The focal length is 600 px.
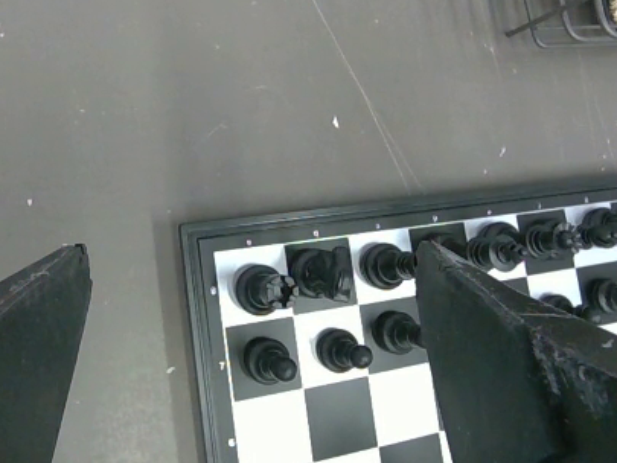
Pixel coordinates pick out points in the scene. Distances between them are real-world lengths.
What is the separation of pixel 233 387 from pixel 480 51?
0.253 meters

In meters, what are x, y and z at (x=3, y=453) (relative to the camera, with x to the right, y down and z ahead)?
(-0.051, 0.037, 0.097)

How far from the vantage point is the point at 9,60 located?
27.1 cm

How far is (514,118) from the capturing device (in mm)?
383

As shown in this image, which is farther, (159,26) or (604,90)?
(604,90)

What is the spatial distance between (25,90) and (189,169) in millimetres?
90

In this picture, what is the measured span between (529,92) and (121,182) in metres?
0.263

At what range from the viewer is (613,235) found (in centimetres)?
32.3

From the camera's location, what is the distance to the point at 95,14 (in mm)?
288

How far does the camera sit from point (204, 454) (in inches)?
10.98

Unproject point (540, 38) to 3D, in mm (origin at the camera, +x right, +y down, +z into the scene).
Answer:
(151, -126, 396)

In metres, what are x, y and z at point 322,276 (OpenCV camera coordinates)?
(0.006, 0.020, 0.281)

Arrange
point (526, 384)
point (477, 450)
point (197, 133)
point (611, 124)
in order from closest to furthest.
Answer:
point (526, 384), point (477, 450), point (197, 133), point (611, 124)

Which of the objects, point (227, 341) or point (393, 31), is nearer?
point (227, 341)

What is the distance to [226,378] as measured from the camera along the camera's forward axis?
28.3cm

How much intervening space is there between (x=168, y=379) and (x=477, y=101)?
0.245 meters

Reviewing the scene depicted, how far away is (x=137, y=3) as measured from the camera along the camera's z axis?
0.973 feet

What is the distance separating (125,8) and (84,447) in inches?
8.58

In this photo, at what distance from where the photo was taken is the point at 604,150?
0.409 meters

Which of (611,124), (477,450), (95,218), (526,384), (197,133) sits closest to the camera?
(526,384)

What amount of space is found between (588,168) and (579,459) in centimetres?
36.2

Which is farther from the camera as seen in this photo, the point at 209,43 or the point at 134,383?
the point at 209,43

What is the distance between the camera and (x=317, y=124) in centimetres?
33.2
